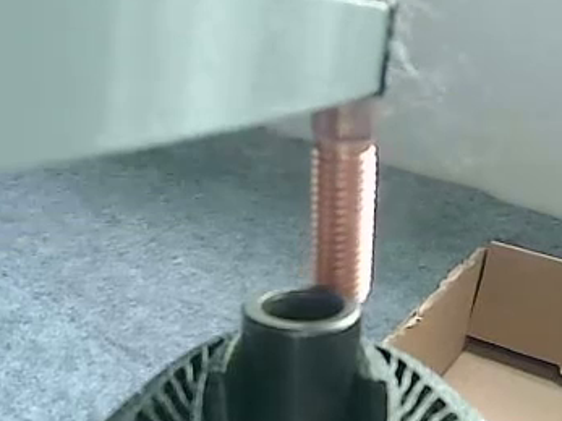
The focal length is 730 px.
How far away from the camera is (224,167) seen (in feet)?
2.025

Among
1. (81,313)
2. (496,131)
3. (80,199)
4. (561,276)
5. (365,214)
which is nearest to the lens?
(365,214)

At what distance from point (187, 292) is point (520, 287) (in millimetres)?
194

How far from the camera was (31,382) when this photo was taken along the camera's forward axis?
36.6 centimetres

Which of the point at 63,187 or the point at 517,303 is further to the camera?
the point at 63,187

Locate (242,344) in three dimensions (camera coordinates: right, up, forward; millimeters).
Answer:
(-6, -20, 113)

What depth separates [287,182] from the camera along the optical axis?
0.585 metres

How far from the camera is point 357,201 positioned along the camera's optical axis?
120mm

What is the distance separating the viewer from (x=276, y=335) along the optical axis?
0.346ft

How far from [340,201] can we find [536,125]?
16.58 inches

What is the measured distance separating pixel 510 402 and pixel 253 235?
0.739 feet

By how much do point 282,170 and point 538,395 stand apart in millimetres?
324

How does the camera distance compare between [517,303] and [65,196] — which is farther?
[65,196]

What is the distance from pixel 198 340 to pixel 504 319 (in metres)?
0.159

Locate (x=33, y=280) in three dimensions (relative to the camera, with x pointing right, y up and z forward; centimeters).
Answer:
(-14.9, -4.3, 45.8)

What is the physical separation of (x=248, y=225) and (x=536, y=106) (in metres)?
0.218

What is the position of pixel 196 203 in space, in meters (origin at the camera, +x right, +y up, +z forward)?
(-0.063, 0.005, 0.556)

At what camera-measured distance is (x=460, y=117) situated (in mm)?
545

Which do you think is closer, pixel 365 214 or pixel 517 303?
pixel 365 214

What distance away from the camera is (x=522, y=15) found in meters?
0.484

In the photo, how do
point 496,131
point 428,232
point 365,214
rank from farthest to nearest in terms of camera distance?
point 496,131
point 428,232
point 365,214

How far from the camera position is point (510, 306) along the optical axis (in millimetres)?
351

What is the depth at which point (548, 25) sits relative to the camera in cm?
47.3
